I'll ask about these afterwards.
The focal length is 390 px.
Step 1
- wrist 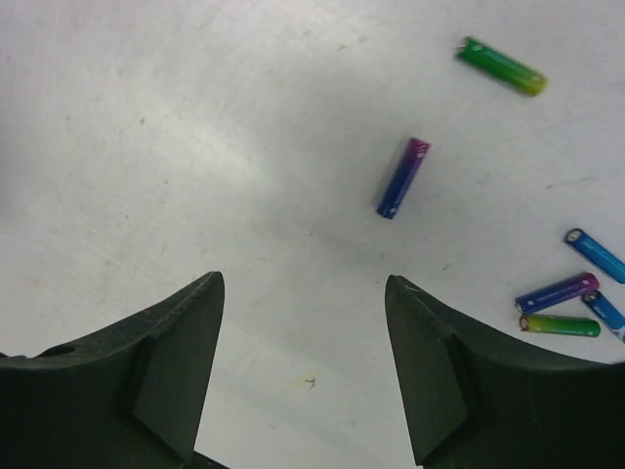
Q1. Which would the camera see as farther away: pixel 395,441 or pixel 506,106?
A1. Pixel 395,441.

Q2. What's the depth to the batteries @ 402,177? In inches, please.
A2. Approx. 7.7 inches.

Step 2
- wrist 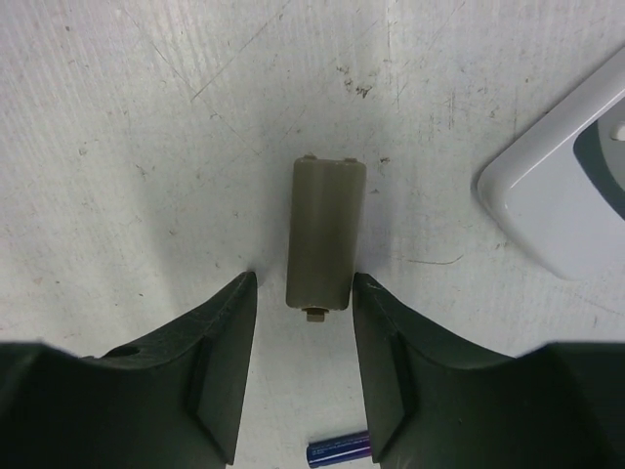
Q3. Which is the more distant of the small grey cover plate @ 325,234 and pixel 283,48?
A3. The small grey cover plate @ 325,234.

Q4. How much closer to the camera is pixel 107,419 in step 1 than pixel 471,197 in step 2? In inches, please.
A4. 2.7 inches.

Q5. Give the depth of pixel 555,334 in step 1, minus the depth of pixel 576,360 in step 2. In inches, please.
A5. 7.9 inches.

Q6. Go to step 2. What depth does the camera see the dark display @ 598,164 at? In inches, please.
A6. Approx. 4.4 inches.

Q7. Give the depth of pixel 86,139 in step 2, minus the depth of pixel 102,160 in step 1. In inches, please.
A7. -3.2 inches.

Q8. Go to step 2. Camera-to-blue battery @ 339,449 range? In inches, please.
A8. Approx. 7.5 inches.

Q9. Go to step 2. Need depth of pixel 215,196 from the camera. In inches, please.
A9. Approx. 5.3 inches.

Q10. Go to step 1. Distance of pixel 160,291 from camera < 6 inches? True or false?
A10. False.

